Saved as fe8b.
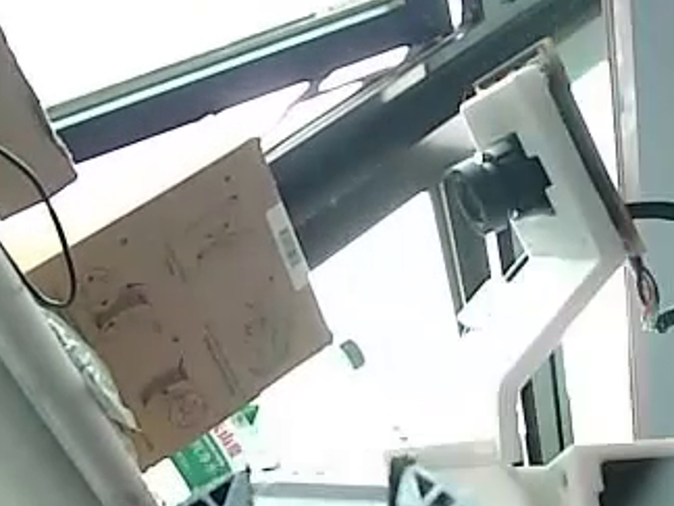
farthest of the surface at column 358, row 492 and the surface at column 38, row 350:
surface at column 38, row 350
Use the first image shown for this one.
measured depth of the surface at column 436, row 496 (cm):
12
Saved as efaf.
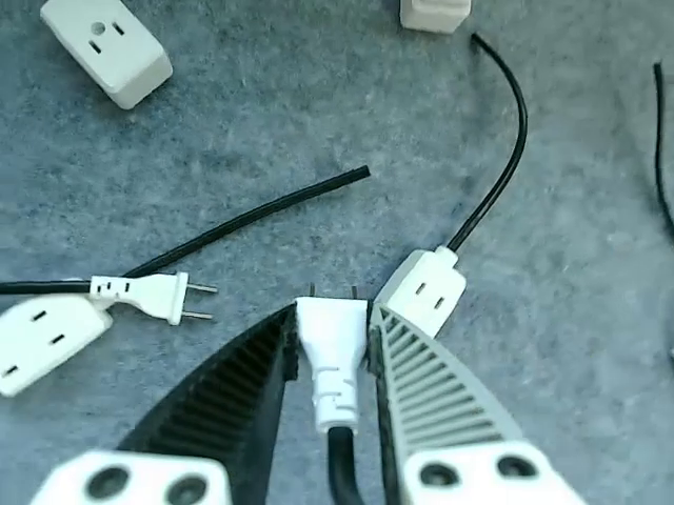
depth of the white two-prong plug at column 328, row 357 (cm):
12
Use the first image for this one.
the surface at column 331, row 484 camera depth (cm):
13
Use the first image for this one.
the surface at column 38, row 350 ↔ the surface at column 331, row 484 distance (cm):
46
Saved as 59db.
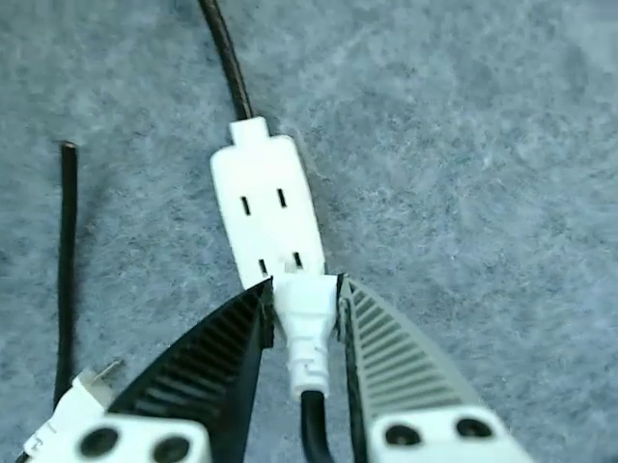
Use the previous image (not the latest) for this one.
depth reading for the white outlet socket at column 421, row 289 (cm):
22
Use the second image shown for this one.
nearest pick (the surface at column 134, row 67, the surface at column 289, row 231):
surface at column 134, row 67
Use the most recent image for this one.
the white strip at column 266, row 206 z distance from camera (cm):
15
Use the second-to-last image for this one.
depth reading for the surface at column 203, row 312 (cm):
23
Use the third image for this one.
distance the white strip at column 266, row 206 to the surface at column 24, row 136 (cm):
9
